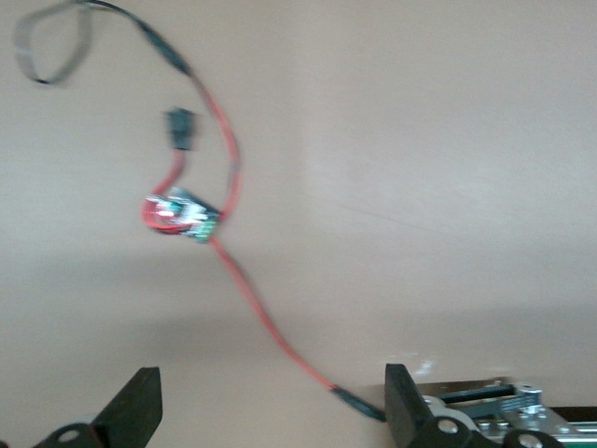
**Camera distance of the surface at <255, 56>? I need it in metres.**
0.366 m.

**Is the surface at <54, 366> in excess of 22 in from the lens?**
No.

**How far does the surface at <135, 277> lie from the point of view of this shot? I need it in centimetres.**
37.0 cm.

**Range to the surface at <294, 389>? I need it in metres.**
0.370 m.

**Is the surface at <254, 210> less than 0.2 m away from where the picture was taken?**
No.

